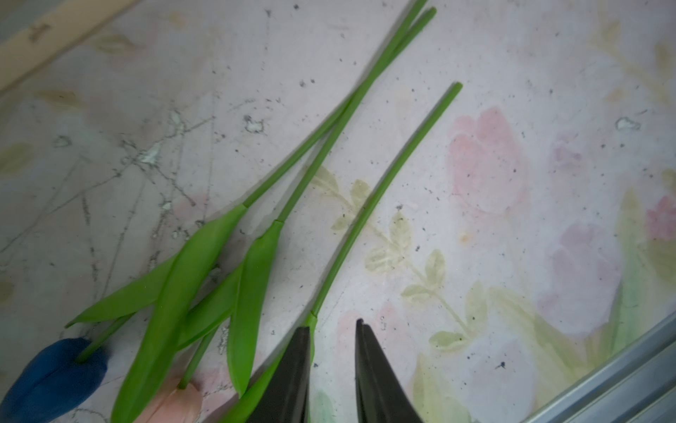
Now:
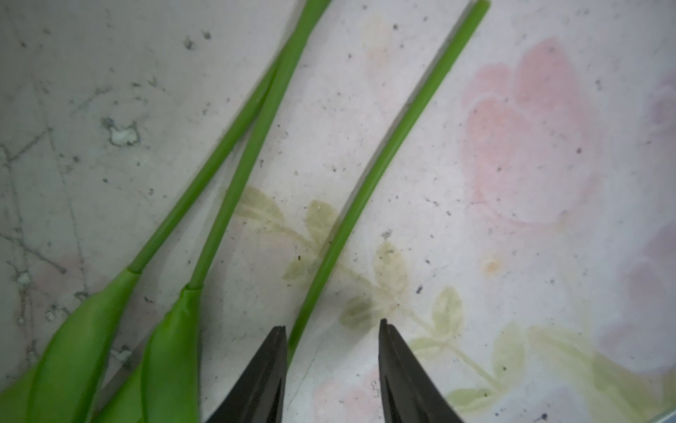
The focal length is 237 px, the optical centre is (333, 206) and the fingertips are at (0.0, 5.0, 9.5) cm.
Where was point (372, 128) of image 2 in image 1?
[396, 141]
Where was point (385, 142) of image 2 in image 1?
[402, 150]
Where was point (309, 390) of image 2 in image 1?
[337, 317]
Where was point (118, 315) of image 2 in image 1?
[227, 235]
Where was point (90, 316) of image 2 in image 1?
[215, 229]
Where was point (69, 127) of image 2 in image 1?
[225, 117]
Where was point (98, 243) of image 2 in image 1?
[221, 189]
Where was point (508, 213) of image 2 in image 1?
[474, 204]
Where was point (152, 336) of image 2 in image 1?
[249, 250]
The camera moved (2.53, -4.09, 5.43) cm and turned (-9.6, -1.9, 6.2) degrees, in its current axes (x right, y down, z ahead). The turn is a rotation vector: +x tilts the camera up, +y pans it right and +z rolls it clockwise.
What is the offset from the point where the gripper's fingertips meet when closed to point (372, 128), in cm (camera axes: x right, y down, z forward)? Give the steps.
Match in image 1: (396, 141)
Lens distortion: small, but non-square pixels can throw off triangulation
Depth: about 8.8 cm
Right of the camera: about 1.5 cm
Down from the camera: about -2.7 cm
From the fingertips = (right, down, depth) - fingertips = (1.5, -2.7, 8.8) - (0.0, 5.0, 9.5) = (1.5, -7.7, -0.7) cm
Between the fingers? no
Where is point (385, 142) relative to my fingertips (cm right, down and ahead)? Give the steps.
Match in image 1: (402, 150)
Lens distortion: small
Corrected for the turn = (402, 150) rotated by (9.6, 1.9, -6.2) degrees = (406, 97)
Disparity in y = 97 - 142 = -45 px
Pixels from centre = 97 - 206 = -109 px
Depth = (focal length * move down - pixels from centre * move ahead) / disparity = (237 * (-4.09) - (-109) * 5.43) / (-45) = (-969.33 - (-591.87)) / (-45) = -377.46 / (-45) = 8.4 cm
Right of the camera: about 1.8 cm
Down from the camera: about -2.1 cm
From the fingertips = (right, down, depth) - fingertips = (1.8, -2.1, 8.4) - (0.0, 5.0, 9.5) = (1.8, -7.1, -1.1) cm
Between the fingers? no
